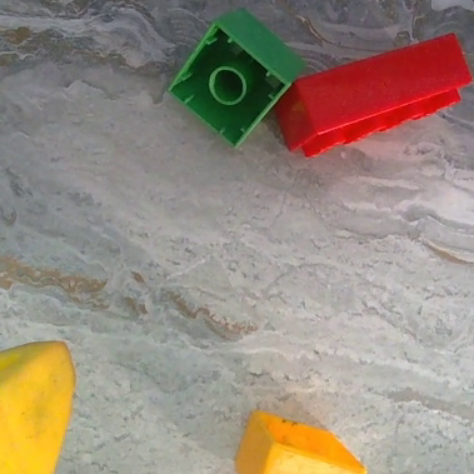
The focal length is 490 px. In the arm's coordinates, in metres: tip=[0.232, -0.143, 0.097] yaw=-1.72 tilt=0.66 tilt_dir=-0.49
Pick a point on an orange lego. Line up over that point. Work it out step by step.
Orange lego: pixel (297, 459)
Where the gripper would land: (218, 321)
Error right in the image ≈ 0.019 m
Error up in the image ≈ -0.037 m
Image right, in the arm's axes = (cos(yaw), sin(yaw)) = (cos(-1.72), sin(-1.72)) = (-0.149, -0.989)
Image up, in the arm's axes = (-sin(yaw), cos(yaw)) = (0.989, -0.149)
Move = error right × image right + error up × image up = 0.019 × (-0.149, -0.989) + (-0.037) × (0.989, -0.149) = (-0.039, -0.013) m
New position = tip + move = (0.232, -0.143) + (-0.039, -0.013) = (0.193, -0.156) m
Length of the move = √((-0.039)² + (-0.013)²) = 0.041 m
Lined up already (within 0.02 m)? 0.041 ≥ 0.02, so no
